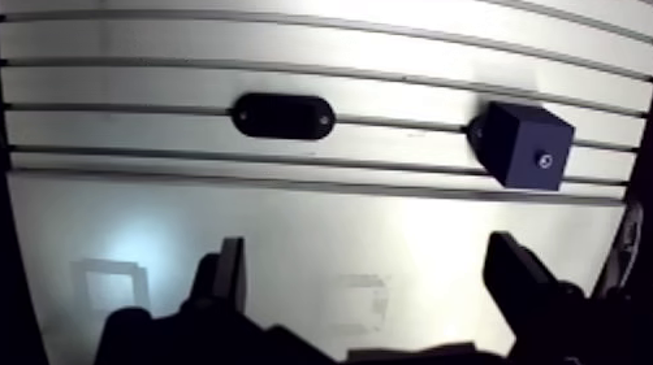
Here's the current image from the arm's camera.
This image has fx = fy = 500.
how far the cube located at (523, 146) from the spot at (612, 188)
roughly 23.8 centimeters
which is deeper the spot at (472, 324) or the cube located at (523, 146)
the spot at (472, 324)
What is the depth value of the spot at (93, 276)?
roughly 55.2 centimeters
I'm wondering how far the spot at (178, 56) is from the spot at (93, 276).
roughly 28.8 centimeters
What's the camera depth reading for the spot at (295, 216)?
roughly 55.5 centimeters
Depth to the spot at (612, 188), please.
roughly 61.4 centimeters
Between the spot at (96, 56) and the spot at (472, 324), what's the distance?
roughly 58.4 centimeters
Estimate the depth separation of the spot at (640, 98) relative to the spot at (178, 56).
roughly 8.8 centimeters
